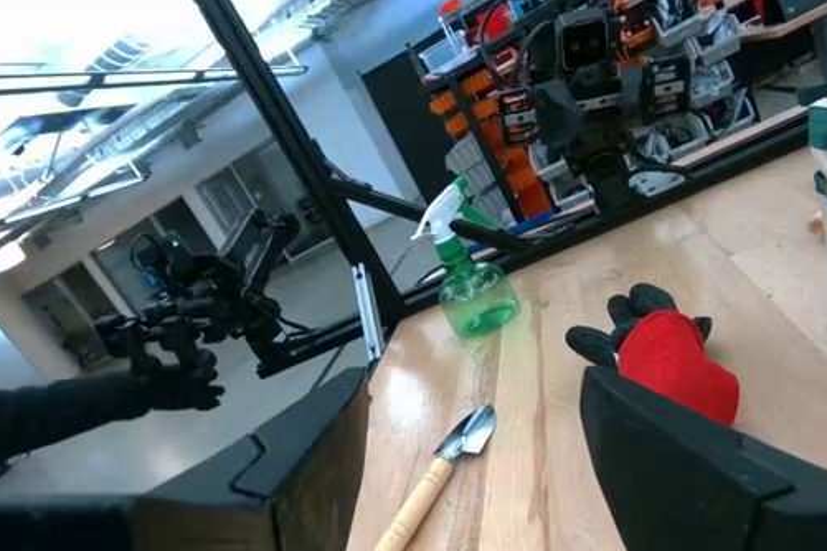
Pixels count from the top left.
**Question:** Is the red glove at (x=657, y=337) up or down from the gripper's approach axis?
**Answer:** down

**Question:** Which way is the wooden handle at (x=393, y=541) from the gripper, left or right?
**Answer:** left

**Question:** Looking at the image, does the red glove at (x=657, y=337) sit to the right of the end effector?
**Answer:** Yep.

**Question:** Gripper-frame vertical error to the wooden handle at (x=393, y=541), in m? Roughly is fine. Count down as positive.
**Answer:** 0.23

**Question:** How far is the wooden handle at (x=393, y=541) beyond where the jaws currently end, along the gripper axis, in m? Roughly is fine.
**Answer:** 0.19

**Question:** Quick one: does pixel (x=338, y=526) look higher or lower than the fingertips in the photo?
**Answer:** Lower.

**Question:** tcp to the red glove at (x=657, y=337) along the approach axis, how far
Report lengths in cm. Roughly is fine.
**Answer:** 21

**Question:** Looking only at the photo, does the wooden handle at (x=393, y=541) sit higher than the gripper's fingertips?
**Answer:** Nope.

